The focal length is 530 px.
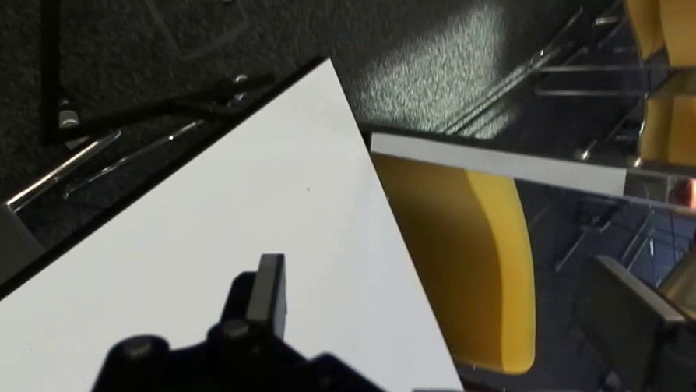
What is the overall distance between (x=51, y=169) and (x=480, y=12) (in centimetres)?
150.1

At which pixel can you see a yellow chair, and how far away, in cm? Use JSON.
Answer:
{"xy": [462, 263], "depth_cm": 94.7}

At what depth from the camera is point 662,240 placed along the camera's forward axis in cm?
368.9

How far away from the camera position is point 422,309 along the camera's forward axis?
2.461 feet

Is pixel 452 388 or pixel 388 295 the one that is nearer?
pixel 388 295

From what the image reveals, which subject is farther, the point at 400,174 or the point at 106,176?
the point at 106,176

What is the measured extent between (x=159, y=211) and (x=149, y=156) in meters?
0.768

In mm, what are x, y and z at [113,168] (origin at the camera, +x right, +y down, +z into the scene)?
(-504, -58, 1122)

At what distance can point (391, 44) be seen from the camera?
1647 millimetres

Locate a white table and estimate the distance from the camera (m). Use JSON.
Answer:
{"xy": [143, 255], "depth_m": 0.464}

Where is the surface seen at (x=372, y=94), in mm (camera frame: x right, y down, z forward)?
(73, -308, 1638)

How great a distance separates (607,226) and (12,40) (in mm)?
3219

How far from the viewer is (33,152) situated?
1.039m

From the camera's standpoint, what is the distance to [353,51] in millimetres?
1551

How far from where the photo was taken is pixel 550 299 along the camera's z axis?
3.014m

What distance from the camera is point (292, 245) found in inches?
22.62

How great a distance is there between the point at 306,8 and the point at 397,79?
409mm

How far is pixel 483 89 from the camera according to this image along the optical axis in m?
2.012

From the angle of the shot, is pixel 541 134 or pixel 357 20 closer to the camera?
pixel 357 20
